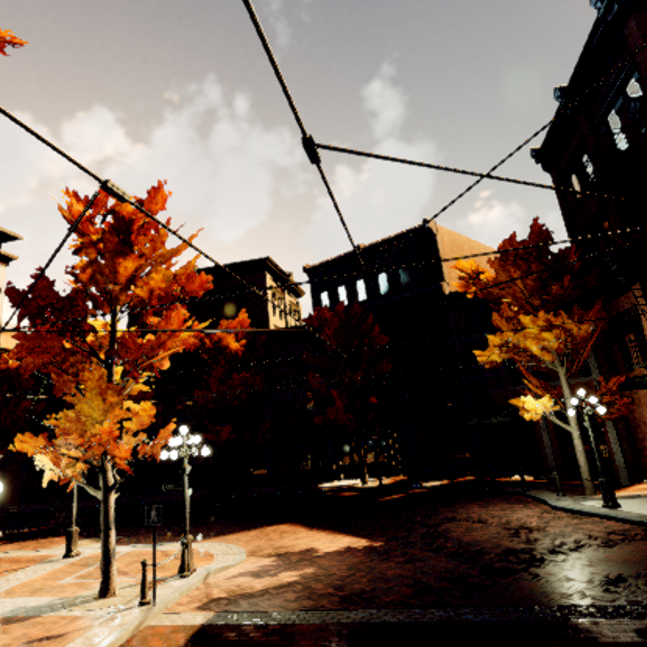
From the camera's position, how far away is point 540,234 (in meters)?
20.3

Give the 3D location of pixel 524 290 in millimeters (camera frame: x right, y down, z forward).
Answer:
(7833, -1447, 20129)

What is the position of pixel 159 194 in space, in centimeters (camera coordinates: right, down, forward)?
(-404, -323, 1172)

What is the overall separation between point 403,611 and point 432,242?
22956mm

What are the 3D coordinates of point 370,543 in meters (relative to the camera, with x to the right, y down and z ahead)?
(1.33, 6.47, 16.15)

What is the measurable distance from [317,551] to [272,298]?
23684mm

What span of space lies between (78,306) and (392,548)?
10.9 meters

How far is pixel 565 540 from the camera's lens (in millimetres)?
14577

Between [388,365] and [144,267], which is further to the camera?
[388,365]

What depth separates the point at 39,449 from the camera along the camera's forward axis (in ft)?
38.2

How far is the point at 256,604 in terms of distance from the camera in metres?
11.5

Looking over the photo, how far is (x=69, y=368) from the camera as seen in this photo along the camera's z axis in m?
12.5

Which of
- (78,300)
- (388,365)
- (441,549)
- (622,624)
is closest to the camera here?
(622,624)

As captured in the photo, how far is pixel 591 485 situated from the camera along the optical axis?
64.5 feet

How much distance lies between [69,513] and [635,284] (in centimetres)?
3038

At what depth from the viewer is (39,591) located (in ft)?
44.0

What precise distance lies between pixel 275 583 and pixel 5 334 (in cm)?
4279

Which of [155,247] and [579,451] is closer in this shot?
[155,247]

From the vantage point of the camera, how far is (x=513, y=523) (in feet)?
56.5

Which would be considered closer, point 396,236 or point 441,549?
point 441,549

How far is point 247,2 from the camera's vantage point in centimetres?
173

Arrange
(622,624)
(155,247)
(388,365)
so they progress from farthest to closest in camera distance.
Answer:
(388,365) → (155,247) → (622,624)

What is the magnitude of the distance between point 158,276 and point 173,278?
140 cm
